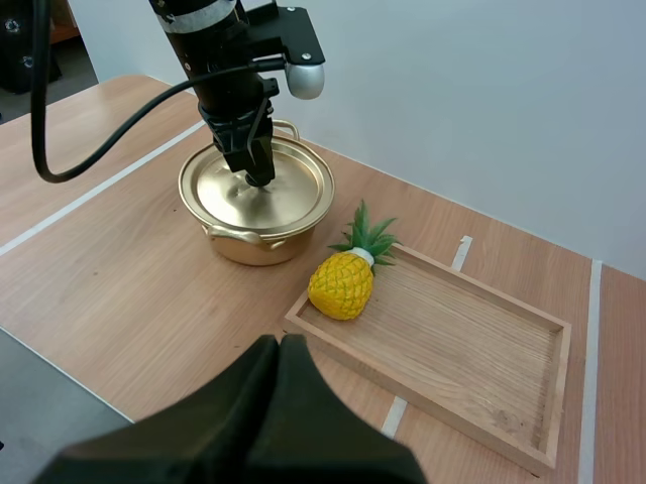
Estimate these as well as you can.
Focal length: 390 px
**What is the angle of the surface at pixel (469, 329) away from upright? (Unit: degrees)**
90

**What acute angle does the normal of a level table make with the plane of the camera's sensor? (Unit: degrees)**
47

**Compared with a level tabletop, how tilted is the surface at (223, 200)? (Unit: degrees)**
9

